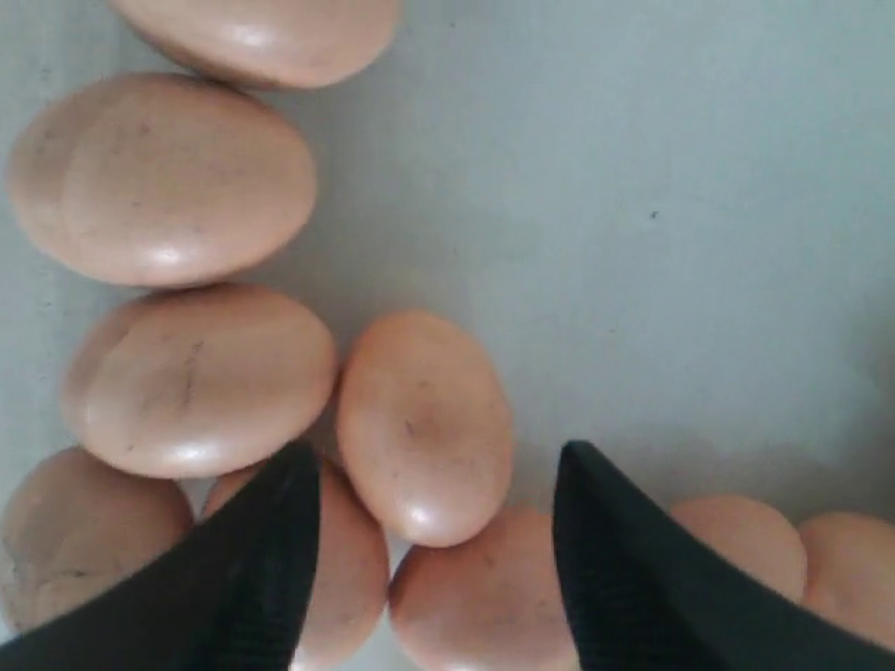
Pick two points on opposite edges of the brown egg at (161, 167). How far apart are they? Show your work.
Actual span ≈ 4.0 cm
Opposite edges: (161, 74), (161, 285)
Apparent span = 285 - 74 = 211 px
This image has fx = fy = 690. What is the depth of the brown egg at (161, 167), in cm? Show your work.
Depth = focal length × actual span / apparent span = 690 × 4.0 / 211 = 13.1 cm
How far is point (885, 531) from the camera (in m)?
0.19
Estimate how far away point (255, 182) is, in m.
0.13
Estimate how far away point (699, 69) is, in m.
0.18
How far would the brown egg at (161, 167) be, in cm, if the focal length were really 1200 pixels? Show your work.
Depth = focal length × actual span / apparent span = 1200 × 4.0 / 211 = 22.7 cm
